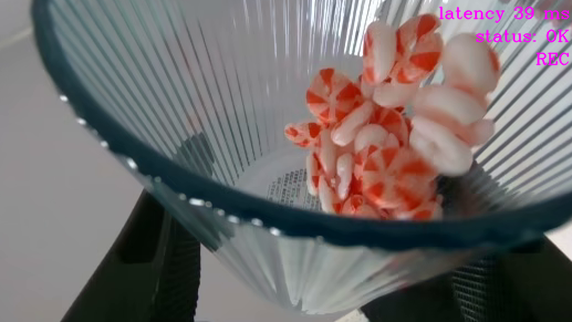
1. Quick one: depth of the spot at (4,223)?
0.382m
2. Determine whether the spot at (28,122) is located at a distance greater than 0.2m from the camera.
Yes
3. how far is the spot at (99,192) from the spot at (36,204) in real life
0.067m
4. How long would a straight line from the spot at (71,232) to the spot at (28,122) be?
0.136m
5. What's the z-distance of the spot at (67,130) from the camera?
0.404m
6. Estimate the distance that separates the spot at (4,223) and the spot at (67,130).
0.119m
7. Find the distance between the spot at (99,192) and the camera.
0.395m
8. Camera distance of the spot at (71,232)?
0.386m
